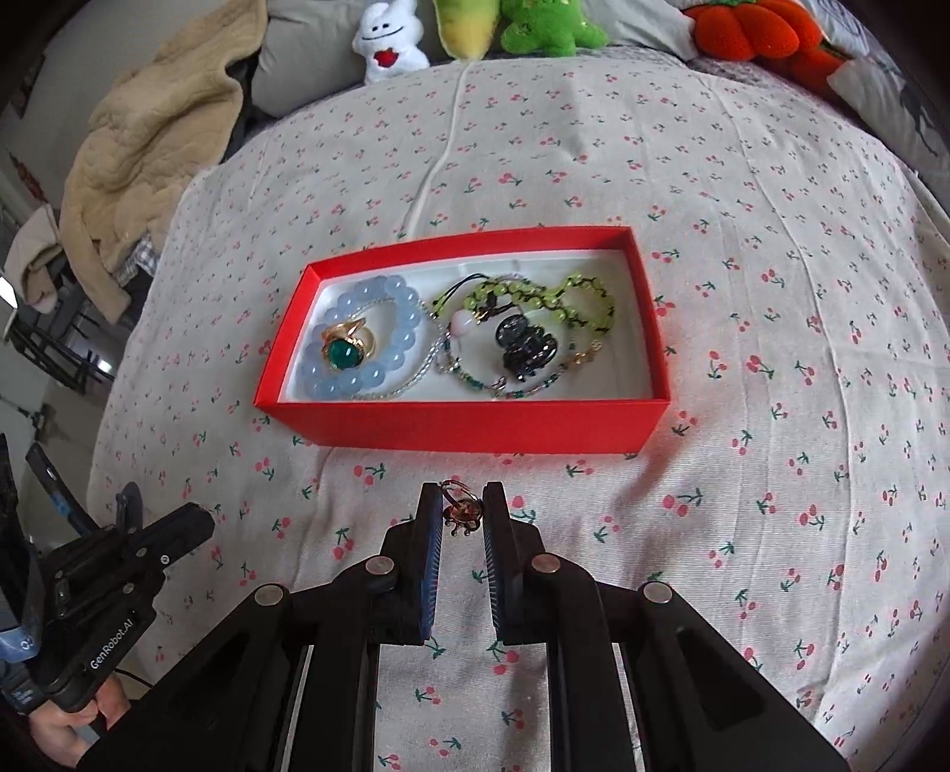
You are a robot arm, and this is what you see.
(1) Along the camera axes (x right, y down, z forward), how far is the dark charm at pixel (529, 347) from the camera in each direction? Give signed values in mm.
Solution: (25, -21, 141)
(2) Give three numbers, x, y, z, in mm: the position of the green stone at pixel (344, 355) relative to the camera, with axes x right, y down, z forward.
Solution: (-58, -22, 168)
